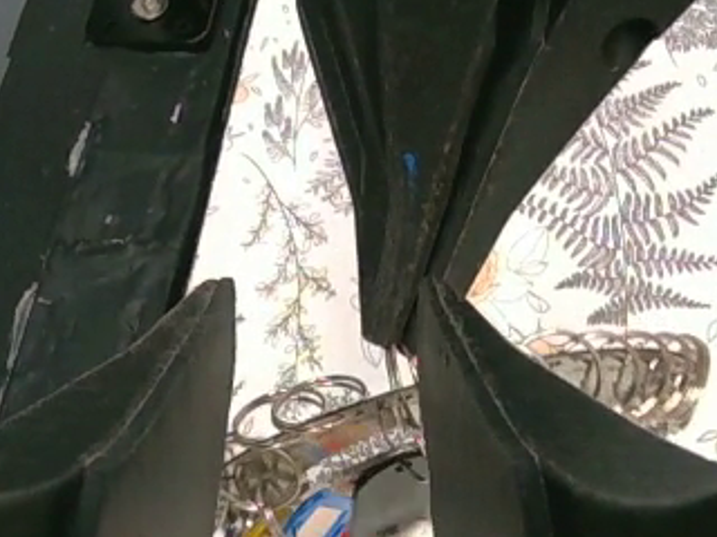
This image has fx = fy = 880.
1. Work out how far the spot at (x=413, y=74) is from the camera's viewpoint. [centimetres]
13.3 cm.
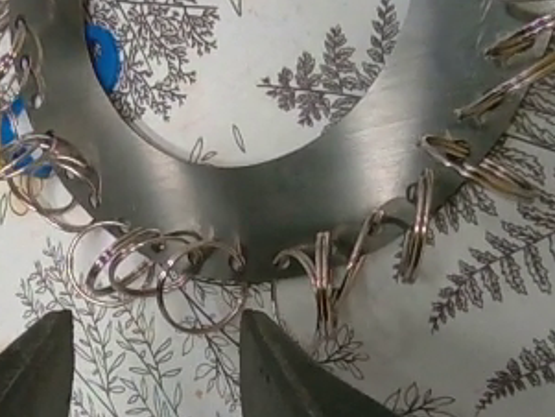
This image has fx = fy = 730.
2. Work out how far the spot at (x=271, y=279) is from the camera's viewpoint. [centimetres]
16.9 cm.
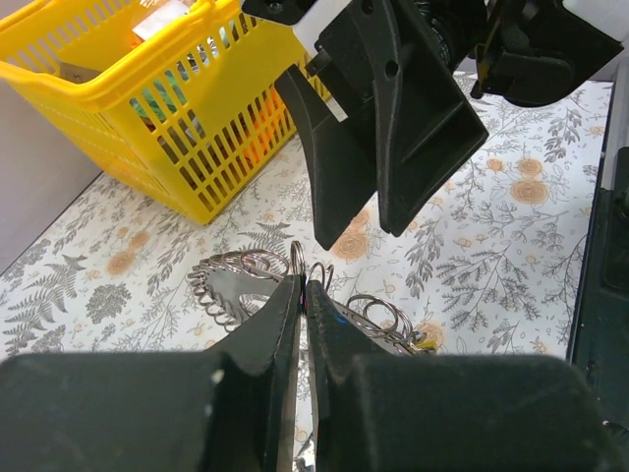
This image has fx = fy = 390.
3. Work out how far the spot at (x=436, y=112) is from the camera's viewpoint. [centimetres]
20.5 cm.
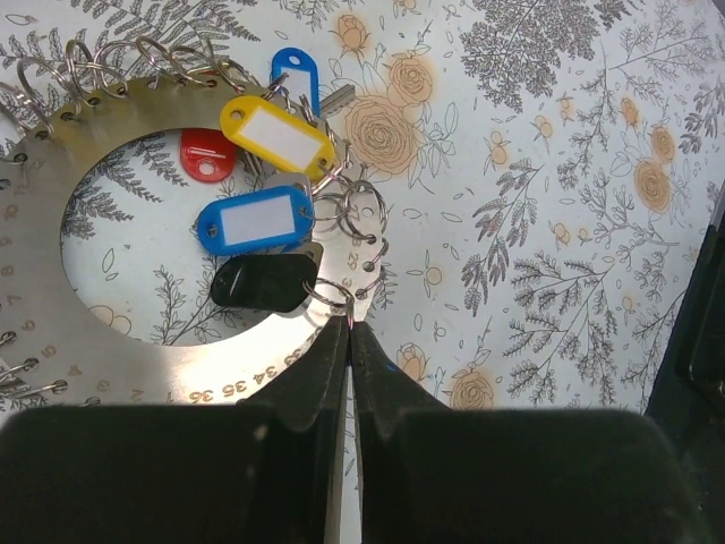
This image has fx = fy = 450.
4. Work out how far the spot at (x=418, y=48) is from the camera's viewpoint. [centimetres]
24.7 cm.
